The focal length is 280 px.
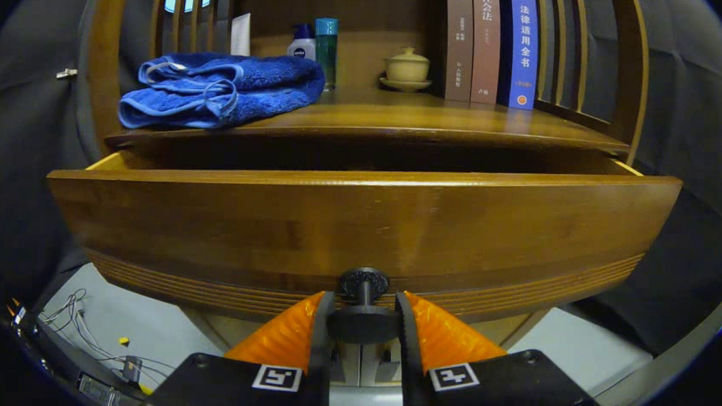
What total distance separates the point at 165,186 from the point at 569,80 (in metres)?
0.43

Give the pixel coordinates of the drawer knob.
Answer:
(363, 285)

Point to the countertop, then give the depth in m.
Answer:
[412,116], 0.218 m

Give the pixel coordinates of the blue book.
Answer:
(522, 36)

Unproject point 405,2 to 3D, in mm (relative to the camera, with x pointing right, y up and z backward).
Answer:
(79, 418, -380)

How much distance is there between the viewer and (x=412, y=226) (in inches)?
5.06

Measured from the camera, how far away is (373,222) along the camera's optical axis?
0.419ft

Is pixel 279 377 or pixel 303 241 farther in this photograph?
pixel 303 241

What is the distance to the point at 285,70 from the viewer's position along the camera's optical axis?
0.24 m

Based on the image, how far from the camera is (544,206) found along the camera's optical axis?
12.4 cm

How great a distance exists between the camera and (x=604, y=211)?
12.6cm

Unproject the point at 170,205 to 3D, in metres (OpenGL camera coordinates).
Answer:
(-0.102, -0.004, -0.125)

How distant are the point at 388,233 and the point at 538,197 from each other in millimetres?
79

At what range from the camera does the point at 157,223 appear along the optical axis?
0.431 feet

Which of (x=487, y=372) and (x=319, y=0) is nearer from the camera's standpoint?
(x=487, y=372)

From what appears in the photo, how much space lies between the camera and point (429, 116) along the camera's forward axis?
22.2 centimetres

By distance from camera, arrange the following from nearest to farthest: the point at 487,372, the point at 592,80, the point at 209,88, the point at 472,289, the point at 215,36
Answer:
the point at 487,372
the point at 472,289
the point at 209,88
the point at 592,80
the point at 215,36

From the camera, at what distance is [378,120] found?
20.3cm

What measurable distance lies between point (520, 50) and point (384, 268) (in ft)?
1.16

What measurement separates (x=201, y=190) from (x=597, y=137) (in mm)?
325
